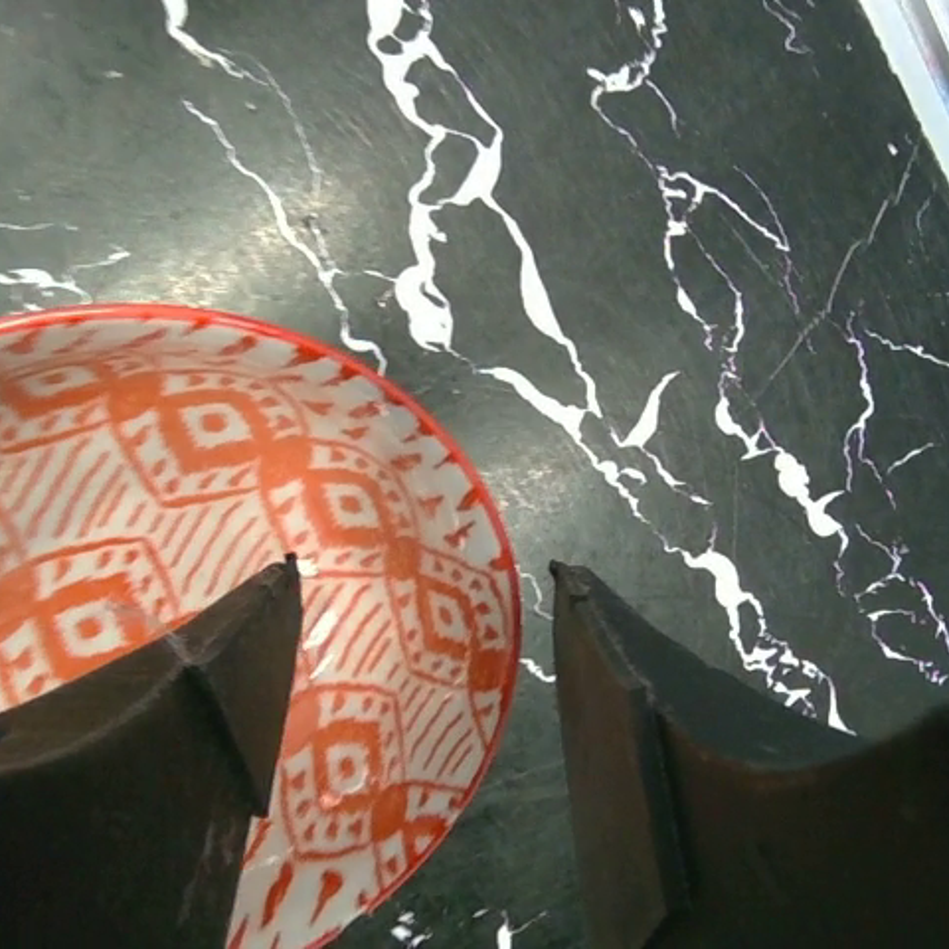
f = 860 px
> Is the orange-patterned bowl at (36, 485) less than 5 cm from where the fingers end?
no
